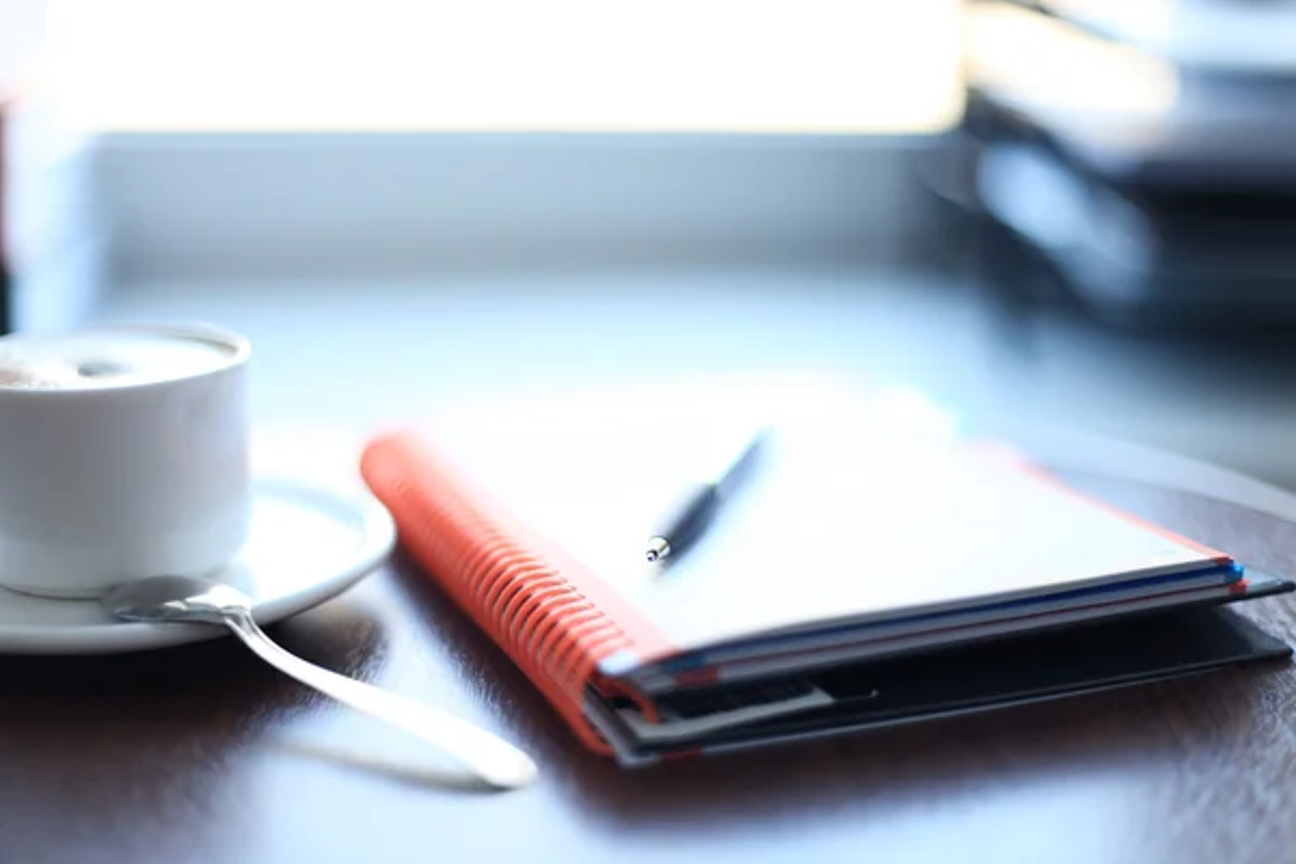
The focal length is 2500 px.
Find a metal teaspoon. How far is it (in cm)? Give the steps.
Location: (325, 681)
Endpoints: (122, 586), (532, 776)
Apparent size = sqrt((532 - 122)^2 + (776 - 586)^2) = 452 px
Physical size ≈ 11.9 cm
Depth = focal length * physical size / apparent size = 2500 * 11.9 / 452 = 65.8 cm
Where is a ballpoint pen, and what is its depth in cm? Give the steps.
Location: (700, 504)
Endpoints: (649, 560), (763, 430)
Apparent size = sqrt((763 - 649)^2 + (560 - 430)^2) = 173 px
Physical size ≈ 4.9 cm
Depth = focal length * physical size / apparent size = 2500 * 4.9 / 173 = 70.8 cm
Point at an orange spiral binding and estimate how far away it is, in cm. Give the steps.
Location: (508, 575)
Endpoints: (370, 446), (608, 748)
Apparent size = sqrt((608 - 370)^2 + (748 - 446)^2) = 385 px
Physical size ≈ 10.8 cm
Depth = focal length * physical size / apparent size = 2500 * 10.8 / 385 = 70.1 cm
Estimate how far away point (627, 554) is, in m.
0.703
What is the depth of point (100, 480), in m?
0.688
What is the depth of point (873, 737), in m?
0.639
